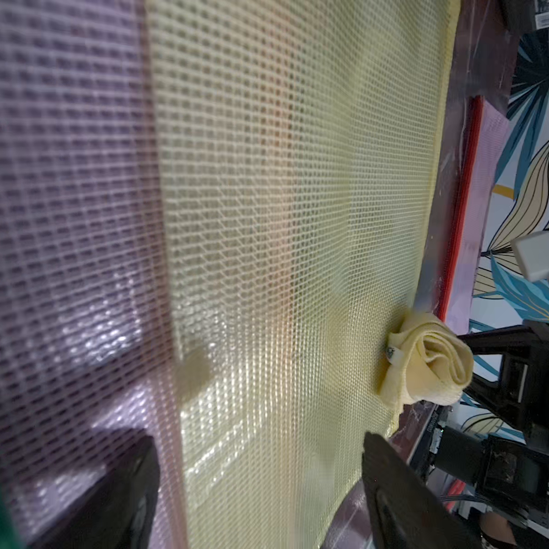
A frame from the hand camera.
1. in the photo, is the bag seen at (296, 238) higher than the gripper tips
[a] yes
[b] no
[a]
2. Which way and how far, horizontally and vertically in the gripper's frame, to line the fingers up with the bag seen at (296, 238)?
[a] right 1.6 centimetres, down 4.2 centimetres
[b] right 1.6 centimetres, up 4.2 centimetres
[b]
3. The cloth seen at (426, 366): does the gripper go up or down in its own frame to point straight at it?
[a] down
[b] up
[a]
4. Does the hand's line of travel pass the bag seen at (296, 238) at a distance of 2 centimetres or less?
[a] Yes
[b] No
[b]
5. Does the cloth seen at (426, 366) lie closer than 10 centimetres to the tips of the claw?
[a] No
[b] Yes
[a]
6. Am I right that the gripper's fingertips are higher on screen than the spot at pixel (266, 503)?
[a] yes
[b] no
[a]
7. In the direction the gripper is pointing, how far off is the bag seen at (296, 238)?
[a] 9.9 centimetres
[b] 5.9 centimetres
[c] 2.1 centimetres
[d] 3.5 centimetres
[b]
